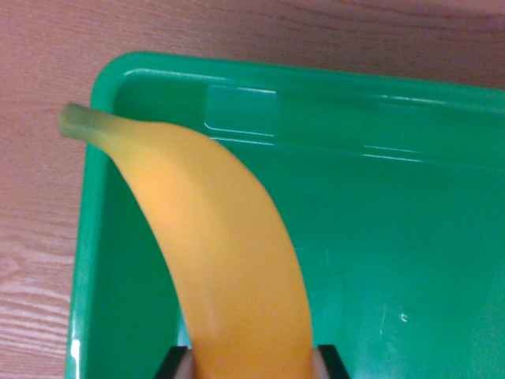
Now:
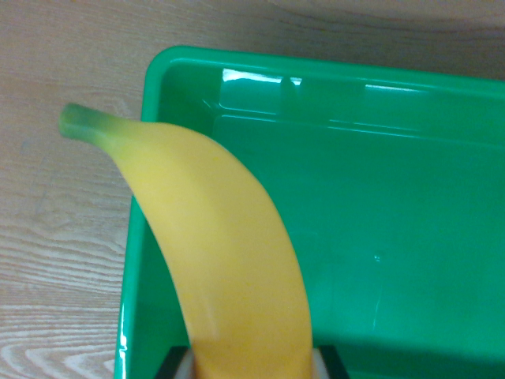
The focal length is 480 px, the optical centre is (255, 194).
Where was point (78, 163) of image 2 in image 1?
[28, 196]
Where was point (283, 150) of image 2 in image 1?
[285, 181]
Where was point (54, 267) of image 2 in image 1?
[1, 325]
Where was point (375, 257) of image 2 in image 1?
[403, 315]
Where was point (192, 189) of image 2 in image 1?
moved
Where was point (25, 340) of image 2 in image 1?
out of view
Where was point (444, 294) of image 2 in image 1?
[490, 363]
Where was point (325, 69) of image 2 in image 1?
[344, 84]
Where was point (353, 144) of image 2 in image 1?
[374, 174]
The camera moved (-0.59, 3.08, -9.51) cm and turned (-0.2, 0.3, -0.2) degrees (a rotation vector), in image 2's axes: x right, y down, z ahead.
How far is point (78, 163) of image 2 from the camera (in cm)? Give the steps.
Same point in image 1: (28, 196)
Lens distortion: small
Without the rotation = (28, 196) rotated by (0.2, -0.3, 0.2) degrees = (25, 194)
Parallax in x = 25 - 78 = -53 px
Pixels from centre = 25 - 255 = -230 px
Depth = (focal length × move right - pixels from centre × move ahead) / parallax = (480 × (-0.59) - (-230) × (-9.51)) / (-53) = (-283.2 - 2187.3) / (-53) = -2470.5 / (-53) = 46.6 cm
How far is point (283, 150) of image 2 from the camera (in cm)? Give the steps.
Same point in image 1: (285, 181)
Lens distortion: small
Without the rotation = (285, 181) rotated by (0.2, -0.3, 0.2) degrees = (283, 179)
Parallax in y = 179 - 150 = 29 px
Pixels from centre = 179 - 194 = -15 px
Depth = (focal length × move down - pixels from centre × move ahead) / parallax = (480 × 3.08 - (-15) × (-9.51)) / 29 = (1478.4 - 142.65) / 29 = 1335.75 / 29 = 46.1 cm
